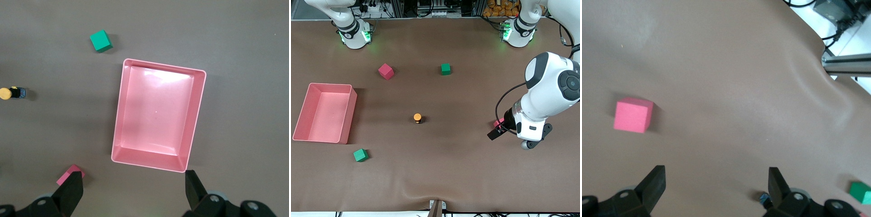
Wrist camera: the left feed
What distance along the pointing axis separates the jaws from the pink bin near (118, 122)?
The pink bin near (118, 122) is 0.400 m ahead.

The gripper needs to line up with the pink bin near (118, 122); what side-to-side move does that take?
Around 0.071 m left.

